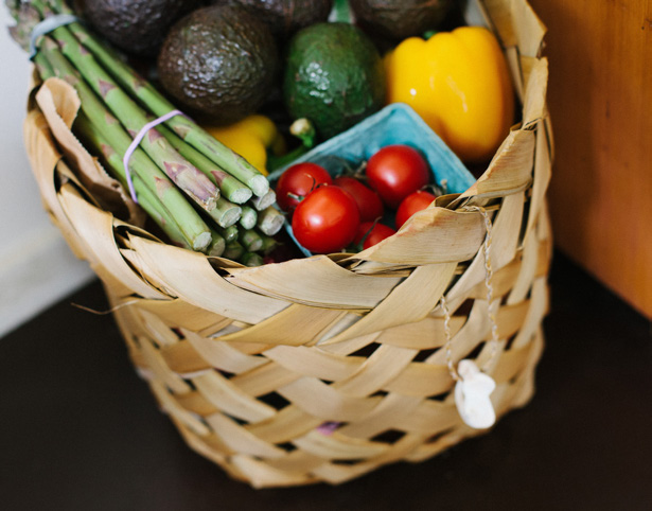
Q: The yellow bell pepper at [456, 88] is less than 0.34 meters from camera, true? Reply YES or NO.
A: NO
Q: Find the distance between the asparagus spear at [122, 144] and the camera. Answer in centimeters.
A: 57.2 centimeters
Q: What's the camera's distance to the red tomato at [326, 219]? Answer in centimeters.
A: 52.9 centimeters
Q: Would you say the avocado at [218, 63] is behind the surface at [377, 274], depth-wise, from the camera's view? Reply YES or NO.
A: YES
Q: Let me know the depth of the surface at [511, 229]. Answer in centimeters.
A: 53.3 centimeters
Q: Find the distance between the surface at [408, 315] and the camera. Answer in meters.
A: 0.516 meters
